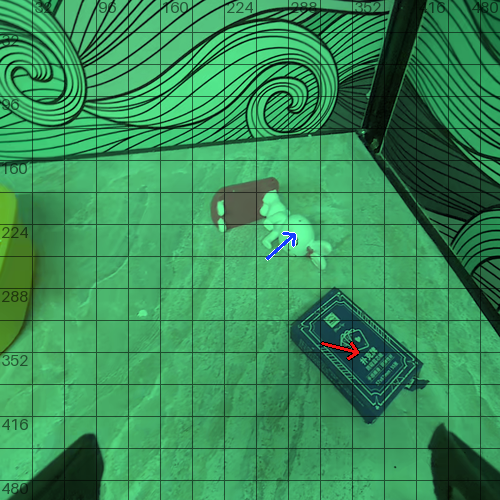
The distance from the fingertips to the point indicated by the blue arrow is 10.2 in.
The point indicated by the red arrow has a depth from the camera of 10.7 in.
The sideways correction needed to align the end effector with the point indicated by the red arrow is 3.2 in to the right.
